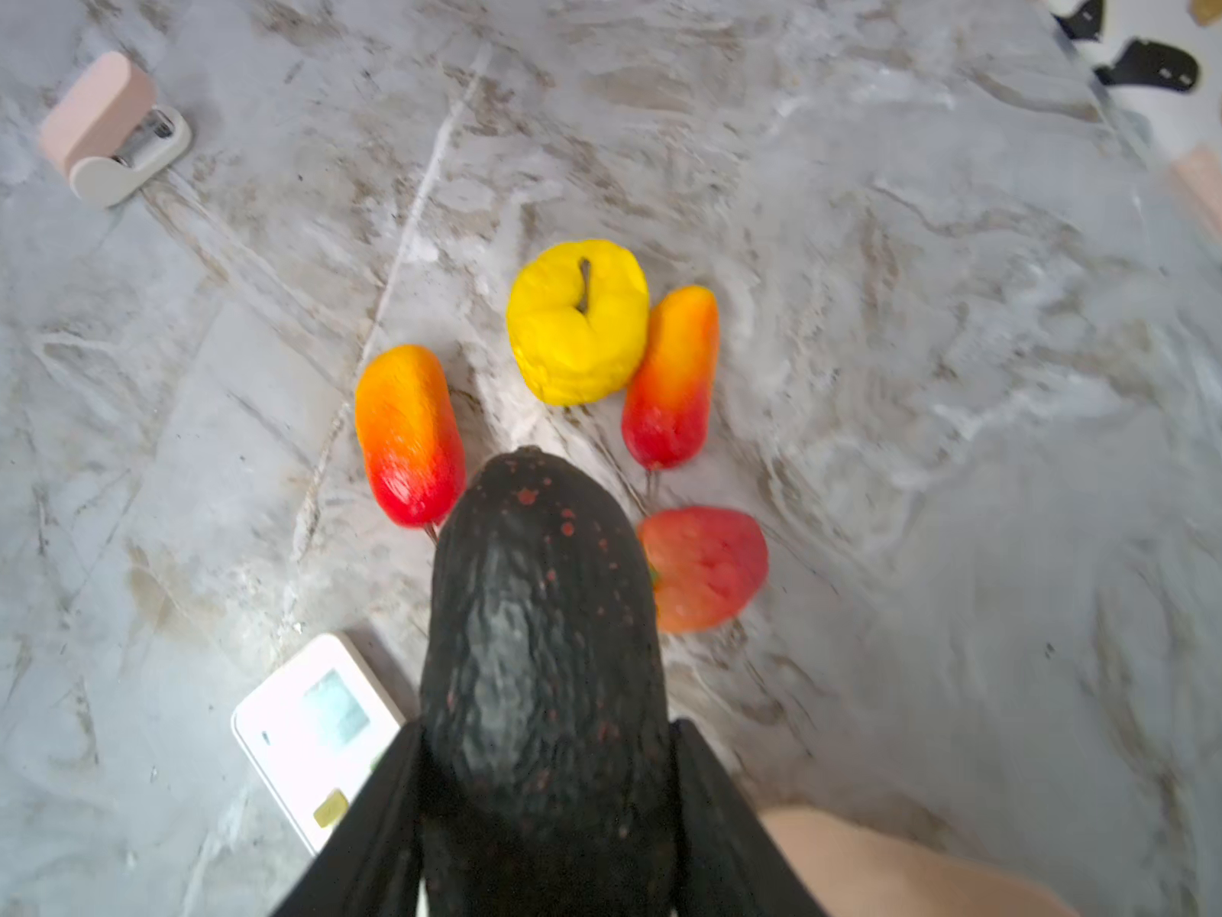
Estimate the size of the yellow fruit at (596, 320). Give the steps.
Actual size: about 5.8 cm
Edge pixels: (508, 330), (647, 315)
Size in pixels = sqrt((647 - 508)^2 + (330 - 315)^2) = 140 px
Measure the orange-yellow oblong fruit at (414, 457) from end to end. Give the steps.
Actual size: about 7.5 cm
Edge pixels: (387, 352), (431, 523)
Size in pixels = sqrt((431 - 387)^2 + (523 - 352)^2) = 177 px
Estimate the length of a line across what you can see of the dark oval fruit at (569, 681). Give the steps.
Actual size: about 4.0 cm
Edge pixels: (421, 684), (663, 680)
Size in pixels = sqrt((663 - 421)^2 + (684 - 680)^2) = 242 px
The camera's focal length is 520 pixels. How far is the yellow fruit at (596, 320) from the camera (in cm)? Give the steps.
Depth = focal length * actual size / size in pixels = 520 * 5.8 / 140 = 21.5 cm
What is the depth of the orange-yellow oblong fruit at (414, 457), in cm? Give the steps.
Depth = focal length * actual size / size in pixels = 520 * 7.5 / 177 = 22.0 cm
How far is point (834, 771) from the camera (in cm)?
23.9
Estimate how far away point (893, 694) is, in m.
0.25
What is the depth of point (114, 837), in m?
0.22
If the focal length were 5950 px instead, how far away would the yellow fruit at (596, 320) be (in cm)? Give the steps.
Depth = focal length * actual size / size in pixels = 5950 * 5.8 / 140 = 246.5 cm
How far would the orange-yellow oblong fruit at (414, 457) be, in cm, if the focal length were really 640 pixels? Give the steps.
Depth = focal length * actual size / size in pixels = 640 * 7.5 / 177 = 27.1 cm
